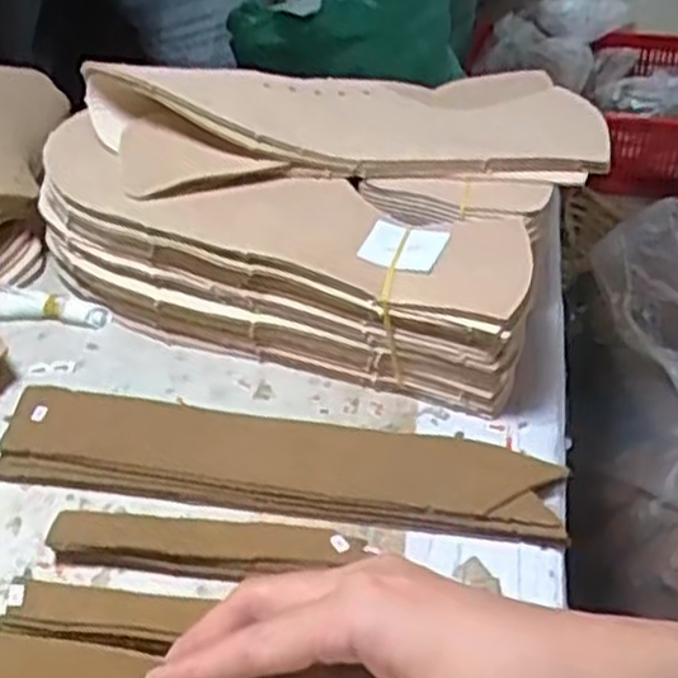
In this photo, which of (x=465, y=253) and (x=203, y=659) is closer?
(x=203, y=659)

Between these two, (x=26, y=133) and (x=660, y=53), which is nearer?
(x=26, y=133)

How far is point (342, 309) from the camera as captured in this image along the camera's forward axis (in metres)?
0.432

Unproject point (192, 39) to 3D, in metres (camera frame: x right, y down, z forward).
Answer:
(-0.314, -0.639, 2.063)

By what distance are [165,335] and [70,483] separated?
101 millimetres

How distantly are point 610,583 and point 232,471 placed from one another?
0.346 meters

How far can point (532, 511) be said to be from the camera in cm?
39.3

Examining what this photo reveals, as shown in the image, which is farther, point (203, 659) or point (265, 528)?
point (265, 528)

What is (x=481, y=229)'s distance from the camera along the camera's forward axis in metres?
0.436

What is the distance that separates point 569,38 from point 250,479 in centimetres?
203.4

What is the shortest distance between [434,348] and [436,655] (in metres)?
0.168

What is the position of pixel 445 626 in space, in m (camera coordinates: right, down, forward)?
(0.032, 0.087, 0.289)

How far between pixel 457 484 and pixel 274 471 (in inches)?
3.04

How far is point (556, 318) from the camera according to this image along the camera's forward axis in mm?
506

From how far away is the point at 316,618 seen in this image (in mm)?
294

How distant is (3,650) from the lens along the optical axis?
1.147 feet

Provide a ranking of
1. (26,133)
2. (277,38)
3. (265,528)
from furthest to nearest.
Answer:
(277,38) > (26,133) > (265,528)

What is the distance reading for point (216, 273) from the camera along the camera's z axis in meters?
0.448

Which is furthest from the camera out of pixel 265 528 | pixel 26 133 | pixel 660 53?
pixel 660 53

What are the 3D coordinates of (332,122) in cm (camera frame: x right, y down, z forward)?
(-0.4, -11.5, 51.0)

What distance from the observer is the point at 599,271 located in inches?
28.64

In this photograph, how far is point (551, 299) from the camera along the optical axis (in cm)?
51.3

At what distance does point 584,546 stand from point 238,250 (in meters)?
0.349
